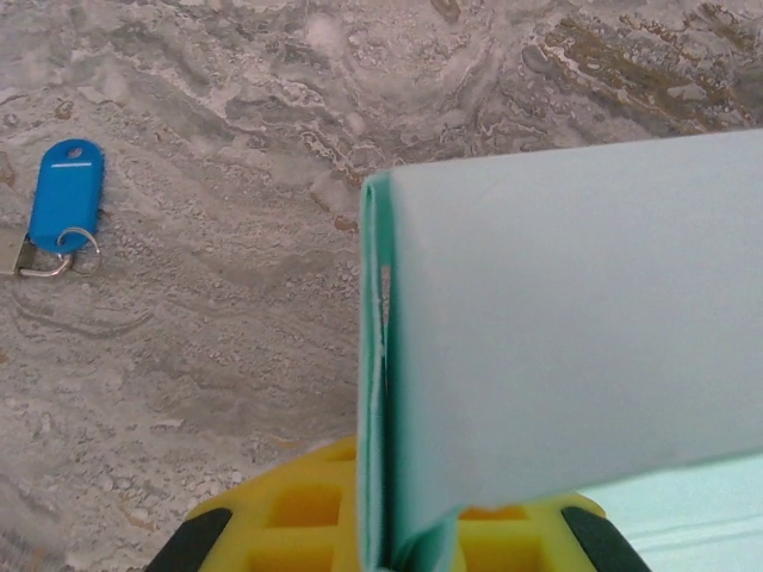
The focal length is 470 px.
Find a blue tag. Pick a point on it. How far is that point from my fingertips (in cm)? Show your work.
Where the fingertips would meet: pixel (393, 462), depth: about 9.3 cm
Blue tag: pixel (69, 181), depth: about 17.5 cm
Forward = object depth - fingertip depth = 17.5 - 9.3 = 8.2 cm
Right of the fingertips: about -12.2 cm
Down from the fingertips: about -7.5 cm
Straight-line distance = sqrt(forward^2 + right^2 + down^2) = sqrt(8.2^2 + (-12.2)^2 + (-7.5)^2) = 16.5 cm
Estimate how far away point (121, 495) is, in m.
0.15
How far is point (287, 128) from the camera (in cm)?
18.9
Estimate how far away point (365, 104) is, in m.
0.19
